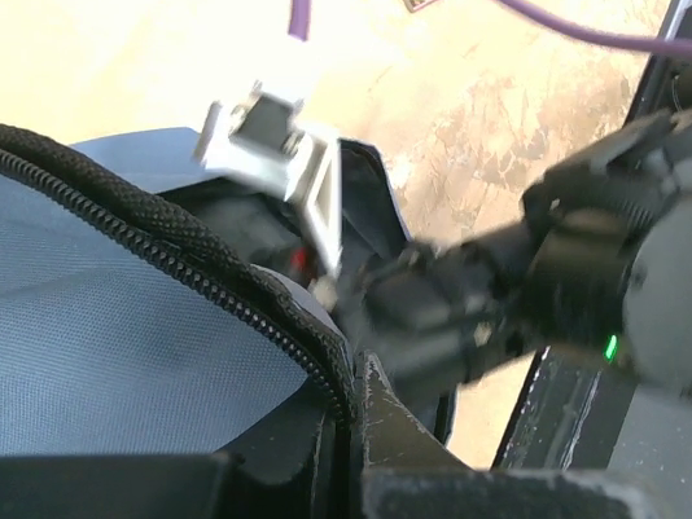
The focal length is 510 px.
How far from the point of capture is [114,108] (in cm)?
34.3

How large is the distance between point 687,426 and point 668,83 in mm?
349

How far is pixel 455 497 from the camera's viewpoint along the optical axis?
3.2 centimetres

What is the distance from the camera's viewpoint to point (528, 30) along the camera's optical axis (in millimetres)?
451

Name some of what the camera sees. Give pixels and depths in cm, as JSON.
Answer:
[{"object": "student bag", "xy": [114, 351], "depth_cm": 14.9}]

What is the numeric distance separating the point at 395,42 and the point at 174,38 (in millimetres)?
168

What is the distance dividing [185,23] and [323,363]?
33.5cm

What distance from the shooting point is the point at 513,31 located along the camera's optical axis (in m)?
0.45

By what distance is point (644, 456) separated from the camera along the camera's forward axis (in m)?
0.46

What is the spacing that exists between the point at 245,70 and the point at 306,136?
0.23 meters

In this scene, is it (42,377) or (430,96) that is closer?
(42,377)

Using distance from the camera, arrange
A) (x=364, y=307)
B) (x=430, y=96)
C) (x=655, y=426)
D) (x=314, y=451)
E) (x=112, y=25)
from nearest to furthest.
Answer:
(x=314, y=451) → (x=364, y=307) → (x=112, y=25) → (x=430, y=96) → (x=655, y=426)

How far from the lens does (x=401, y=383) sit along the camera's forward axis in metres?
0.18

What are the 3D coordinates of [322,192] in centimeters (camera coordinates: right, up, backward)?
(-0.8, 2.3, -17.9)

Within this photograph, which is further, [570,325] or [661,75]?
[661,75]

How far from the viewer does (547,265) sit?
15.9 centimetres

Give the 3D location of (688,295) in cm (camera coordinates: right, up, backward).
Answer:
(8.8, -0.9, -12.2)

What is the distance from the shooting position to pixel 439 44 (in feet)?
1.39
